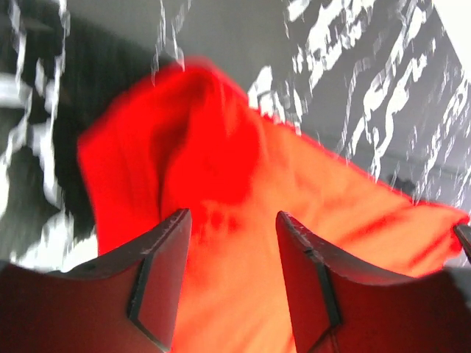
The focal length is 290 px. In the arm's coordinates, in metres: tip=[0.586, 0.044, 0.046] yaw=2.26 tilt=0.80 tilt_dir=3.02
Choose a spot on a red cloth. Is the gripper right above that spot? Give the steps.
Red cloth: at (180, 143)
Spot straight below the gripper: (210, 201)
Error right in the picture ~ -0.017 m
Error up in the picture ~ 0.036 m
Picture right, in the arm's axes = (cos(yaw), sin(yaw)) = (cos(2.26), sin(2.26)) = (-0.636, 0.772)
Picture up, in the arm's axes = (-sin(yaw), cos(yaw)) = (-0.772, -0.636)
Move = error right * picture right + error up * picture up = -0.017 * (-0.636, 0.772) + 0.036 * (-0.772, -0.636) = (-0.017, -0.036) m
New position = tip + move = (0.586, 0.044) + (-0.017, -0.036) = (0.569, 0.008) m
Distance to move = sqrt((-0.017)**2 + (-0.036)**2) = 0.040 m
Lined up (within 0.02 m)? 0.040 >= 0.02, so no
